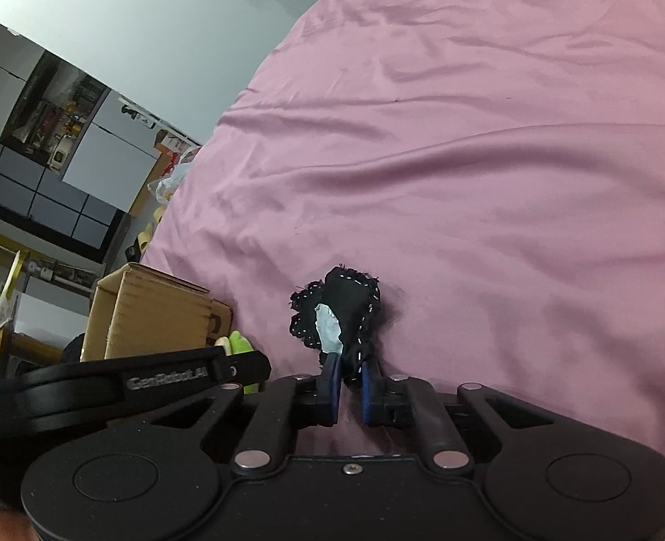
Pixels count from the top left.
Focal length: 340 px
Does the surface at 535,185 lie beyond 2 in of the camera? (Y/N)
Y
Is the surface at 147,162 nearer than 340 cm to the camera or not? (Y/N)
Y
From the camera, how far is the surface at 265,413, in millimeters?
74 mm
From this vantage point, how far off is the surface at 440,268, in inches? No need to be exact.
6 in
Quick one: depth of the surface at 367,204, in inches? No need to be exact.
8 in
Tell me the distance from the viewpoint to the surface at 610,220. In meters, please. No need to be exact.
0.11 m
